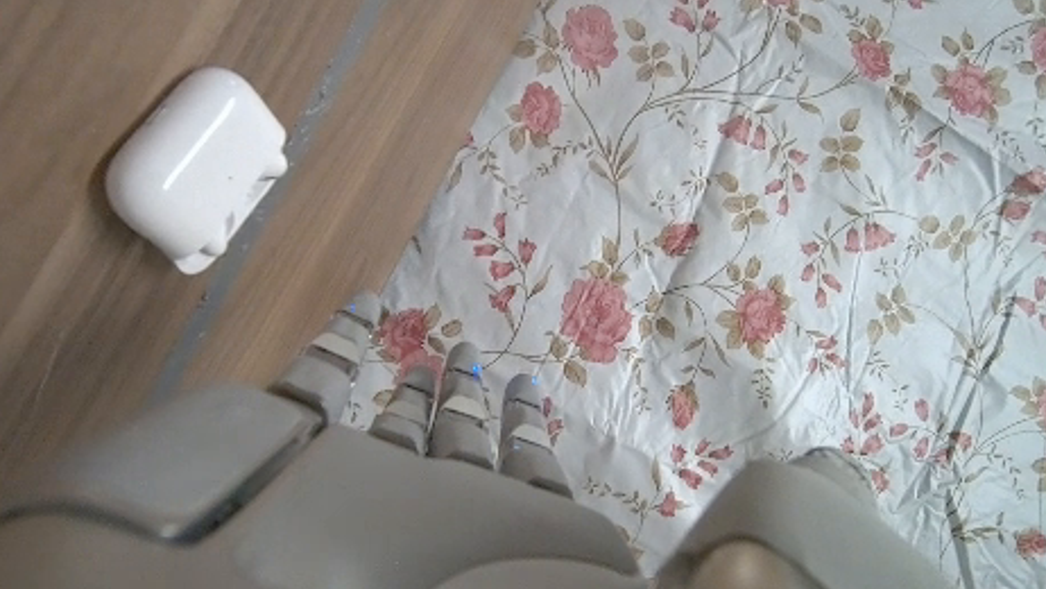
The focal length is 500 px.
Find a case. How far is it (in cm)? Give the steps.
Pixel: (193, 168)
Endpoints: (141, 234), (261, 102)
Span in the image = sqrt((261 - 141)^2 + (234 - 102)^2) = 178 px
Actual span ≈ 5.8 cm
Depth = focal length * actual span / span in the image = 500 * 5.8 / 178 = 16.3 cm
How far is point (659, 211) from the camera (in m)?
0.55
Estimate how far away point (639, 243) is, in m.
0.55
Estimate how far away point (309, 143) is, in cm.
25.3
